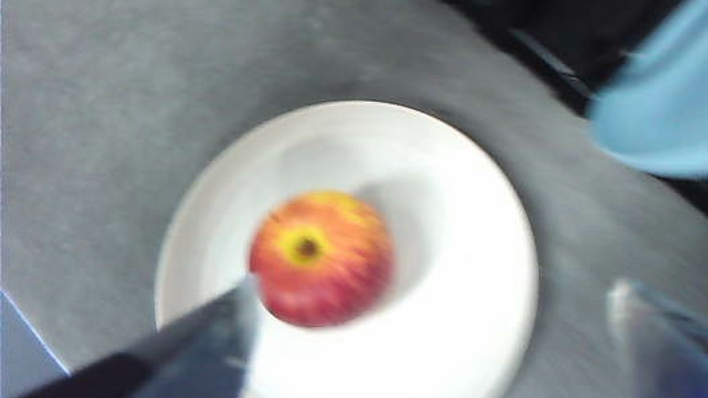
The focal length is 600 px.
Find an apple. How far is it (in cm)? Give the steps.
Location: (323, 248)
Edges: (297, 196), (346, 321)
Span in the image = √((346 - 297)² + (321 - 196)²) = 134 px
Real span ≈ 6.4 cm
Distance = focal length × real span / span in the image = 600 × 6.4 / 134 = 28.7 cm
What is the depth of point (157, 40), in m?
0.383
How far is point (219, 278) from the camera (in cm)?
33.3
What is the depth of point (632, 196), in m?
0.350
